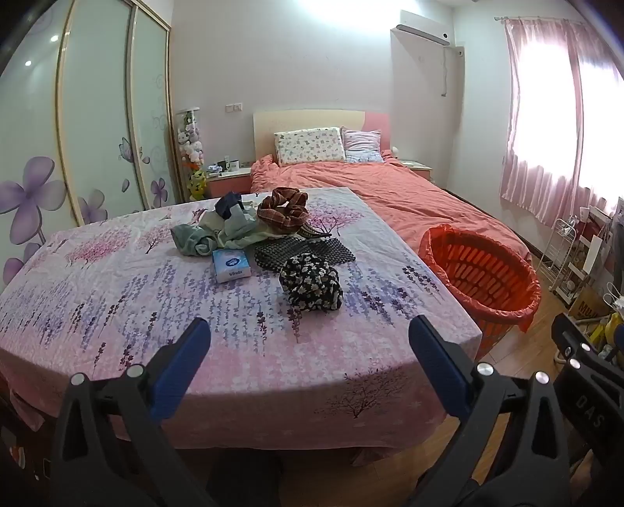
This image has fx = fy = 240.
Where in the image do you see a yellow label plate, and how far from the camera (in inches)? I don't see the yellow label plate anywhere in the frame.
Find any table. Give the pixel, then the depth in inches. 116,304, 10.8 inches
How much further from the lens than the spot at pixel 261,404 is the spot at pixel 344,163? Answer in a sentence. That's about 76.7 inches.
